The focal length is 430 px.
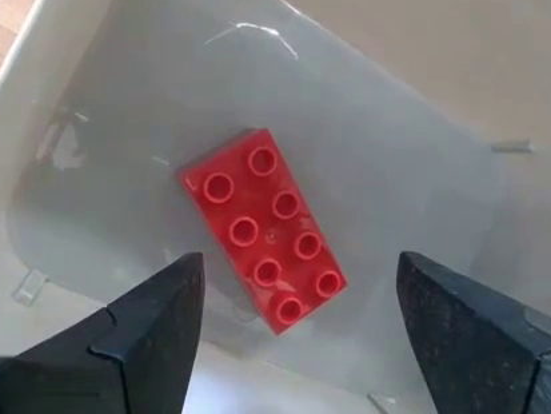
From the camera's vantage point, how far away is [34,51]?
97 millimetres

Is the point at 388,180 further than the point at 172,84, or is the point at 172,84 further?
the point at 388,180

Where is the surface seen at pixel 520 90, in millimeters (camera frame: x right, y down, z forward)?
(83, -40, 147)

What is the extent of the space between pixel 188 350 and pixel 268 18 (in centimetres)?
11.7

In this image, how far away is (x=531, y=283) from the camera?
0.17 m

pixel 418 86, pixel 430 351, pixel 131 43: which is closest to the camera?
pixel 430 351

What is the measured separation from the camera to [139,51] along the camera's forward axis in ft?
0.47

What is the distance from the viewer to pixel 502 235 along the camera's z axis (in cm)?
19.3

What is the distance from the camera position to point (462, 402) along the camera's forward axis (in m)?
0.08

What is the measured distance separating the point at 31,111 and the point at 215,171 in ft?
0.19

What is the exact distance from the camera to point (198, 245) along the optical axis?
0.16 m

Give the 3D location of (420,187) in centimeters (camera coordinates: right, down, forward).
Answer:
(6.1, -0.8, 18.4)

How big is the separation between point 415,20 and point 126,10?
0.310 ft

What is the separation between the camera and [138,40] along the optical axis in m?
0.14

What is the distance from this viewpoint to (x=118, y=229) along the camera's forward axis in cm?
15.2

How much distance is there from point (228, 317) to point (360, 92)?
10.2 cm

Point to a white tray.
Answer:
[40,82]

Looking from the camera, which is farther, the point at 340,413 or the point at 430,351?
the point at 340,413
